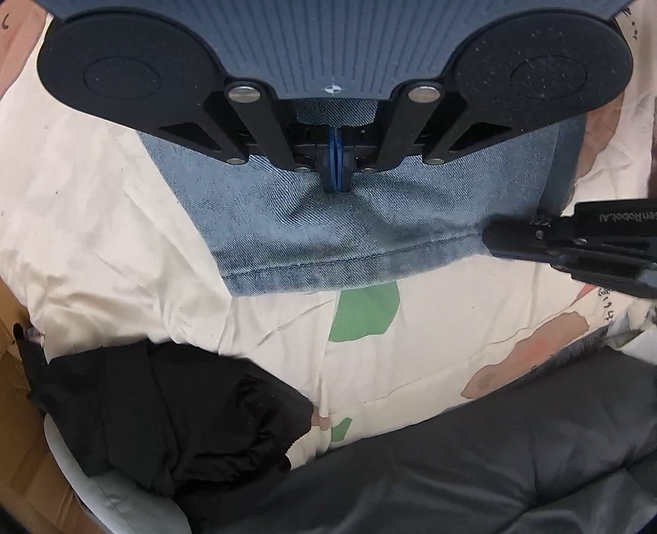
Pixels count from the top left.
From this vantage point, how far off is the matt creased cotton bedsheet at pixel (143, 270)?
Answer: 19.7cm
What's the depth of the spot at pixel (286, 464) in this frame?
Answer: 27.8cm
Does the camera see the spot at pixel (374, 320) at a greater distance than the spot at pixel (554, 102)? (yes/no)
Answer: yes
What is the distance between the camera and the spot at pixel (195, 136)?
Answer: 7.8cm
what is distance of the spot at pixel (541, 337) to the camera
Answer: 30.4cm
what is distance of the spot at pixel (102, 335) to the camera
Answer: 20.8cm
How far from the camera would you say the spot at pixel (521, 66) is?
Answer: 4.4cm
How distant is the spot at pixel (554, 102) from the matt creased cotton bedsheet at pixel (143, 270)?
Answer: 24.5cm
